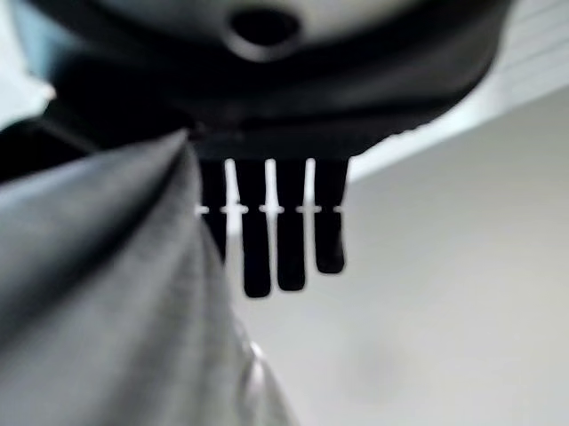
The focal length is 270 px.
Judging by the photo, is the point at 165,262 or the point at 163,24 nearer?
the point at 163,24

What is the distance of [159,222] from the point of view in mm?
72

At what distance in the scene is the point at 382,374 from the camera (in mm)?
723

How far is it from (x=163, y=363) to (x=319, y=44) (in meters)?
0.088

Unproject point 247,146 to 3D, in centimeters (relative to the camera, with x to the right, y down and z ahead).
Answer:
(-1.0, -2.0, 7.3)

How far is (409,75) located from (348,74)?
13 millimetres

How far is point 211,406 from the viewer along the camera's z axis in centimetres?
8.1

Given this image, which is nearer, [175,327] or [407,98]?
[407,98]

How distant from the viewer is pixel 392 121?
66mm

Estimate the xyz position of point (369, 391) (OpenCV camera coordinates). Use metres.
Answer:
(0.230, 0.457, 0.720)

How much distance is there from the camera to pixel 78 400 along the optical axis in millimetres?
61

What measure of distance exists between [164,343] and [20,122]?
0.213ft

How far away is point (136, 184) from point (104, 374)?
0.168ft

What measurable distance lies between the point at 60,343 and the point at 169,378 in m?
0.029

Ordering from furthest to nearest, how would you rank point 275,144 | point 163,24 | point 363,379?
point 363,379, point 275,144, point 163,24

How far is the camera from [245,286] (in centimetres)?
10.2

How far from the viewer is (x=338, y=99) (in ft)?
0.189

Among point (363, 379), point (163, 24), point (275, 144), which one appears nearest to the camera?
point (163, 24)

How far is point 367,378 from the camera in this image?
2.415 feet

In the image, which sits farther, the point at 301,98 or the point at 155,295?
the point at 155,295

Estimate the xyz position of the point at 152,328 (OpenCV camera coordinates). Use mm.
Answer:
(-39, 32, 80)

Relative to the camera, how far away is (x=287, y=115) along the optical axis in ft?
0.200

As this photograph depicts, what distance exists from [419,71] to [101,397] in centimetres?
10.2
